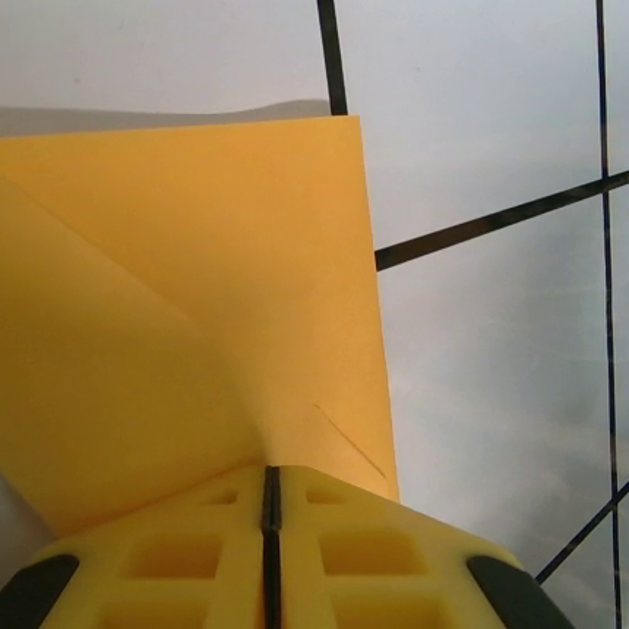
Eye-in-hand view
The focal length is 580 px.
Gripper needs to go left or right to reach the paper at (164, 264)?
left
